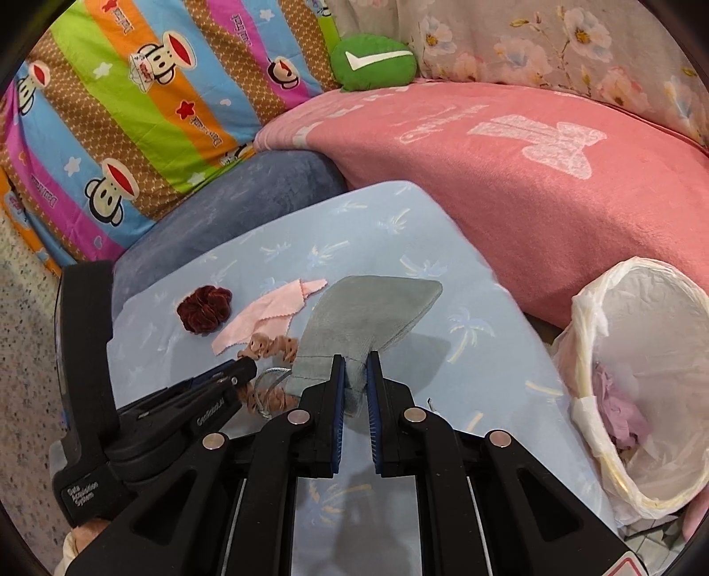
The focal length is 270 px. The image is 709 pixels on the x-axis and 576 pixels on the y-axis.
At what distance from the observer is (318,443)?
0.230 ft

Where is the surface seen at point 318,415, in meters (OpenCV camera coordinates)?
(-0.012, 0.038, 0.082)

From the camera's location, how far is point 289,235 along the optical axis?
38.1 centimetres

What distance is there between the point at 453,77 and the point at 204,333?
3.820ft

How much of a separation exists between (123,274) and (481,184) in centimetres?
86.3

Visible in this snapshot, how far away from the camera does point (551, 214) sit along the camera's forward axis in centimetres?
26.4

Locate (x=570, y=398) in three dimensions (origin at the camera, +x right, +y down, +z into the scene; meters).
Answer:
(0.156, 0.073, 0.144)

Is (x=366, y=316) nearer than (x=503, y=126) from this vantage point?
Yes

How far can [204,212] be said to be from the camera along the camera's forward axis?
0.633m

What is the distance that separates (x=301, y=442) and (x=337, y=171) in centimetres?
72.8

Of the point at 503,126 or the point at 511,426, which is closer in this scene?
the point at 511,426

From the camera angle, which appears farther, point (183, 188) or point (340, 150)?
point (183, 188)

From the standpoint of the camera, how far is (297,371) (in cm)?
14.3

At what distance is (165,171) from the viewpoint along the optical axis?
0.669 metres

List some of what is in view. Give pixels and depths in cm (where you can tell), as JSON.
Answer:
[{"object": "lined white bin", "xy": [638, 381]}, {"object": "grey drawstring pouch", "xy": [368, 305], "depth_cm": 15.6}]

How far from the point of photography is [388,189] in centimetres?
38.9

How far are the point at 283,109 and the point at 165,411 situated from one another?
1094mm

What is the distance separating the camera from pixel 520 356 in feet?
0.601
